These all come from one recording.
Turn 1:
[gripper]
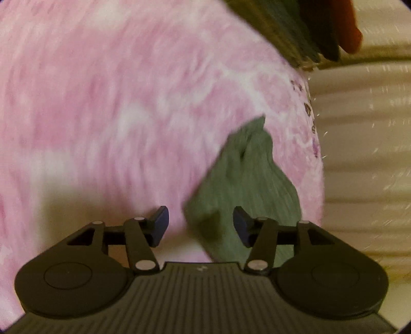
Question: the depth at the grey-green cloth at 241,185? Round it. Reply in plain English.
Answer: The range from the camera to the grey-green cloth at 241,185 is 22 centimeters.

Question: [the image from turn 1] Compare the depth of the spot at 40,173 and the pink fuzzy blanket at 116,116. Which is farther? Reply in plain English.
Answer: For the spot at 40,173 versus the pink fuzzy blanket at 116,116, the deeper object is the pink fuzzy blanket at 116,116.

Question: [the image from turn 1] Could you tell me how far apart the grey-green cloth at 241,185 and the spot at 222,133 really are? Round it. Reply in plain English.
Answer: The estimated distance from the spot at 222,133 to the grey-green cloth at 241,185 is 6 centimeters.

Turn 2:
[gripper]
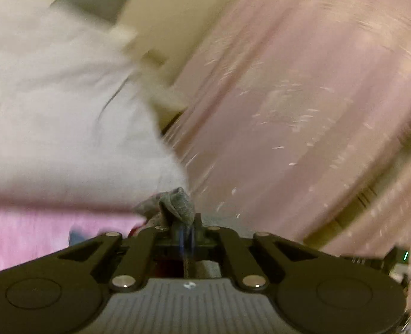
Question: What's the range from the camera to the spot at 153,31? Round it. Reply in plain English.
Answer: The z-distance from the camera to the spot at 153,31 is 143 centimeters.

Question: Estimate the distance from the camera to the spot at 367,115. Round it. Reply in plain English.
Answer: The spot at 367,115 is at a depth of 79 centimeters.

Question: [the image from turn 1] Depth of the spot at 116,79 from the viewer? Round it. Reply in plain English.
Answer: Looking through the camera, the spot at 116,79 is about 14 centimeters away.

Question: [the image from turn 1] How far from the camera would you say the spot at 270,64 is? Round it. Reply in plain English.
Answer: The spot at 270,64 is at a depth of 33 centimeters.

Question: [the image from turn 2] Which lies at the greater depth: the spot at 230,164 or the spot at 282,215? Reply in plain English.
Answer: Of the spot at 230,164 and the spot at 282,215, the camera is farther from the spot at 230,164.

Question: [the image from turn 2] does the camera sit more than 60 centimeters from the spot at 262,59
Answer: Yes.

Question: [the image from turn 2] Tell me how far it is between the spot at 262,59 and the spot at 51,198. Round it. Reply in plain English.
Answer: Between the spot at 262,59 and the spot at 51,198, the distance is 134 centimeters.

